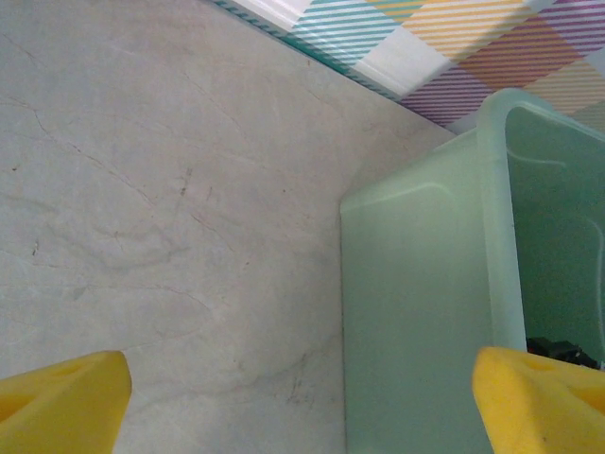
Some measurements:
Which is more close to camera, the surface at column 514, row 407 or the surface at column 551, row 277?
surface at column 514, row 407
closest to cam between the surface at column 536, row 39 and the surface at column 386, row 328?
surface at column 386, row 328
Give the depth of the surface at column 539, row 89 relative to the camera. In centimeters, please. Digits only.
43.5
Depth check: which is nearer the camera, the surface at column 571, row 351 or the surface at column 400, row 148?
surface at column 571, row 351
